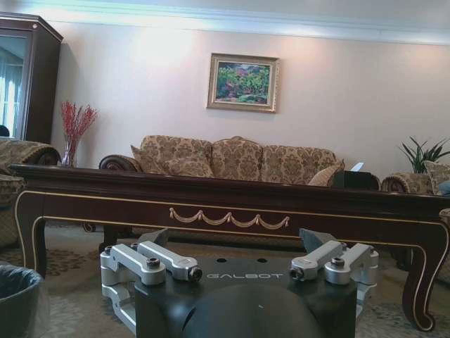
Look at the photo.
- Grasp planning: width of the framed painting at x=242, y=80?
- It's about 79.6 centimeters across.
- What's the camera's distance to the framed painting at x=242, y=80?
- I'd say 321.9 centimeters.
